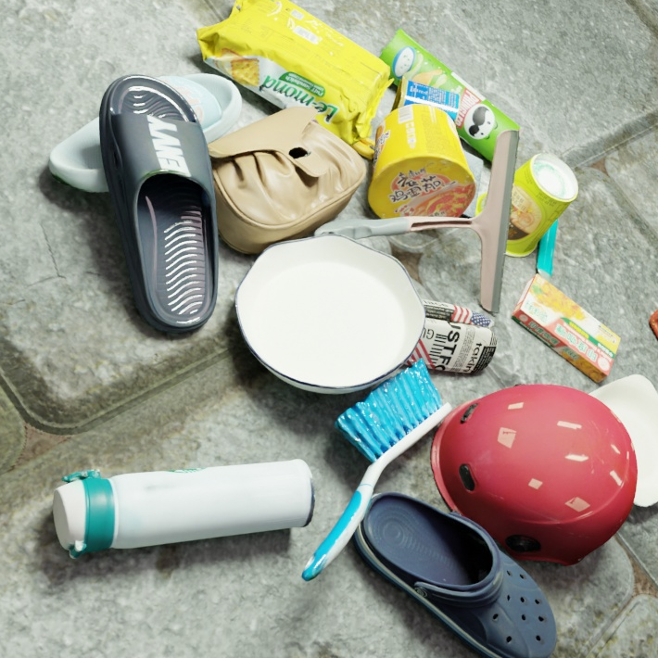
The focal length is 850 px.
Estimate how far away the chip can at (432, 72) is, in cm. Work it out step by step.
Edge pixels: (382, 48), (495, 142)
Real size parallel to the image plane ≈ 21.7 cm
Size in pixels = √((495 - 382)² + (142 - 48)²) = 147 px
Distance = focal length × real size / size in pixels = 850 × 21.7 / 147 = 125.5 cm
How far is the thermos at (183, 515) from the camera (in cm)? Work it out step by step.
Edge pixels: (53, 518), (313, 485)
Real size parallel to the image plane ≈ 23.9 cm
Size in pixels = √((313 - 53)² + (518 - 485)²) = 262 px
Distance = focal length × real size / size in pixels = 850 × 23.9 / 262 = 77.5 cm
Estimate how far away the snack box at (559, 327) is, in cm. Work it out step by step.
Edge pixels: (522, 293), (613, 364)
Real size parallel to the image plane ≈ 16.0 cm
Size in pixels = √((613 - 522)² + (364 - 293)²) = 115 px
Distance = focal length × real size / size in pixels = 850 × 16.0 / 115 = 118.3 cm
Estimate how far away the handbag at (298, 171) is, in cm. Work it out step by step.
Edge pixels: (217, 223), (364, 159)
Real size parallel to the image plane ≈ 18.9 cm
Size in pixels = √((364 - 217)² + (223 - 159)²) = 160 px
Distance = focal length × real size / size in pixels = 850 × 18.9 / 160 = 100.4 cm
